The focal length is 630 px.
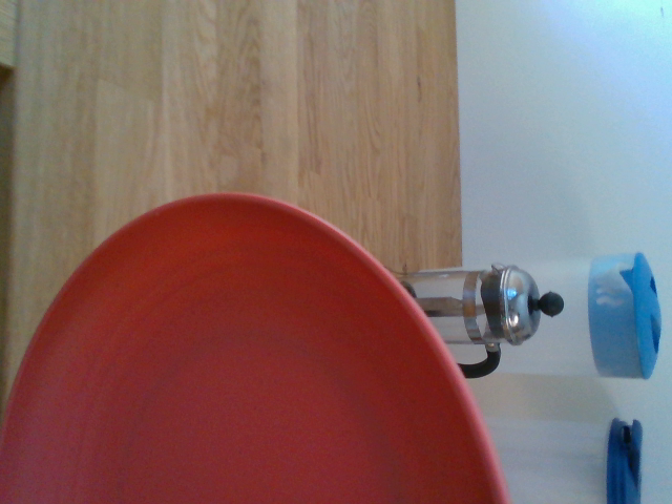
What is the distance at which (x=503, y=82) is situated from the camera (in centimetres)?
90.1

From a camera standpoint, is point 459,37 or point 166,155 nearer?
point 166,155

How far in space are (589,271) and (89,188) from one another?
45.7 centimetres

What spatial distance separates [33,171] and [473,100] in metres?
0.697

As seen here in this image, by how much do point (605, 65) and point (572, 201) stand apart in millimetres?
179

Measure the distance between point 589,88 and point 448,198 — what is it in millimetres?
229

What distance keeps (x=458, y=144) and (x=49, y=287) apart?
669 mm

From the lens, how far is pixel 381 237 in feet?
2.263

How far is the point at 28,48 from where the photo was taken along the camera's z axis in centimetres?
35.3

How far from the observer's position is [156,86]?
1.410 feet

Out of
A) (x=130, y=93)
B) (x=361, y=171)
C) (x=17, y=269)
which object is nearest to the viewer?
(x=17, y=269)

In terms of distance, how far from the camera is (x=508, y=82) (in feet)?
2.946

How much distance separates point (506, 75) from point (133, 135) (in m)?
0.635

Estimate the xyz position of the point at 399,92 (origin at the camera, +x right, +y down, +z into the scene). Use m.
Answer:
(0.073, -0.180, 0.750)

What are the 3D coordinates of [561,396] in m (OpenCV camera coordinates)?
(0.285, 0.191, 0.817)

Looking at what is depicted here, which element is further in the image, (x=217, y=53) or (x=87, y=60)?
(x=217, y=53)

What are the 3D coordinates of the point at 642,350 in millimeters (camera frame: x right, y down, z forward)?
(272, 93, 574)

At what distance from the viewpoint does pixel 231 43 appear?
498mm

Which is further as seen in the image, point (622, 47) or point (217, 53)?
point (622, 47)

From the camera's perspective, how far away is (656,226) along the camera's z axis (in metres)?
0.786

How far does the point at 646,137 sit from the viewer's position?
80.0cm

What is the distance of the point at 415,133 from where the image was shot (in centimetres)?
78.3

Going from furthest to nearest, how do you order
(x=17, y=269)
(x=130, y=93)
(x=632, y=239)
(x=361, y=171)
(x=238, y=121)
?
(x=632, y=239) → (x=361, y=171) → (x=238, y=121) → (x=130, y=93) → (x=17, y=269)
